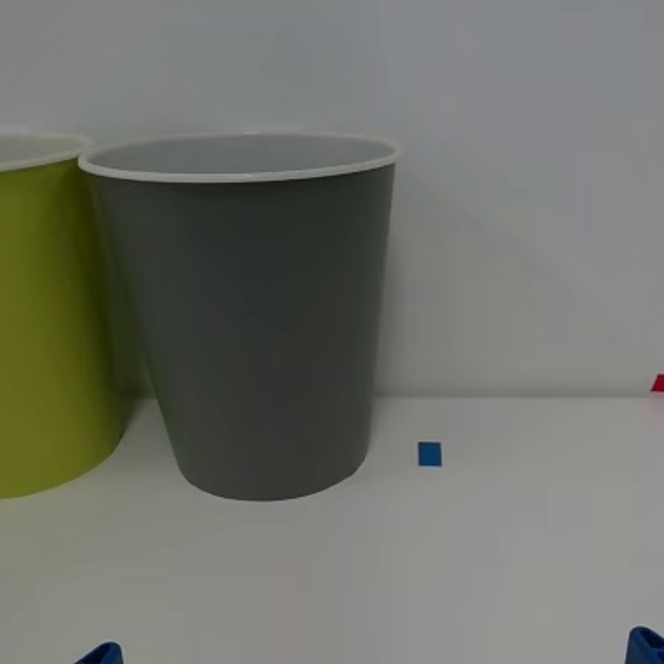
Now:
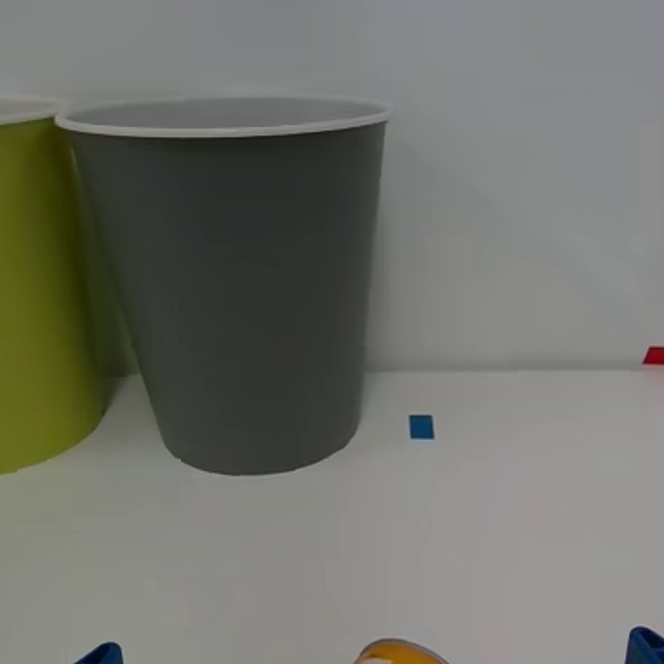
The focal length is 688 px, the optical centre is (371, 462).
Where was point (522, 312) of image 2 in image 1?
[531, 340]
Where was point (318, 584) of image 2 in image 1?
[324, 612]
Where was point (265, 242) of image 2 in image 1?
[276, 280]
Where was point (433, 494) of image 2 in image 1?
[439, 523]
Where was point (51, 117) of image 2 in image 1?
[74, 158]
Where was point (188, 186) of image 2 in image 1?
[203, 228]
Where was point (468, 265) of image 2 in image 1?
[477, 294]
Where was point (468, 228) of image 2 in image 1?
[478, 259]
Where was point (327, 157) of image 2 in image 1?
[337, 199]
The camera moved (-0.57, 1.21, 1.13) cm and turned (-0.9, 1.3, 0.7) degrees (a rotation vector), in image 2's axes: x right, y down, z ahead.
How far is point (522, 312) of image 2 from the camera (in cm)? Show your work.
Match in image 1: (531, 340)
Lens distortion: small
With the camera's turn undone = (531, 340) rotated by (0.9, -1.3, -0.7) degrees = (514, 328)
Parallax in y = 328 − 312 = 16 px
Pixels from centre = 328 − 462 = -134 px
Depth = (focal length × move down − pixels from centre × move ahead) / parallax = (688 × 1.21 − (-134) × 1.13) / 16 = (832.48 − (-151.42)) / 16 = 983.9 / 16 = 61.5 cm
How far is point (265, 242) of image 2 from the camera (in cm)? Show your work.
Match in image 1: (276, 280)
Lens distortion: small
With the camera's turn undone = (276, 280) rotated by (0.9, -1.3, -0.7) degrees = (257, 269)
Parallax in y = 269 − 242 = 27 px
Pixels from centre = 269 − 462 = -193 px
Depth = (focal length × move down − pixels from centre × move ahead) / parallax = (688 × 1.21 − (-193) × 1.13) / 27 = (832.48 − (-218.09)) / 27 = 1050.57 / 27 = 38.9 cm
